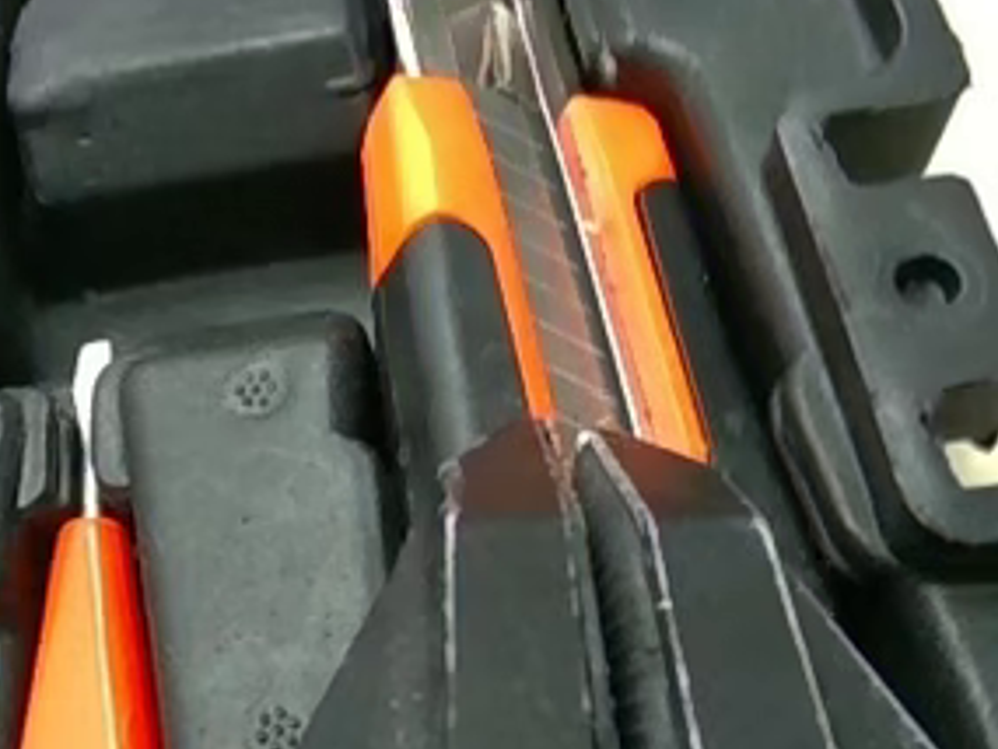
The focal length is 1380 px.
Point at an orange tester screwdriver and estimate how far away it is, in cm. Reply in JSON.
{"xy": [520, 187], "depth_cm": 12.3}
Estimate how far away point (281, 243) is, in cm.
14.2
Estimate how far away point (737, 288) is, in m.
0.121
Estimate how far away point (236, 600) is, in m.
0.104
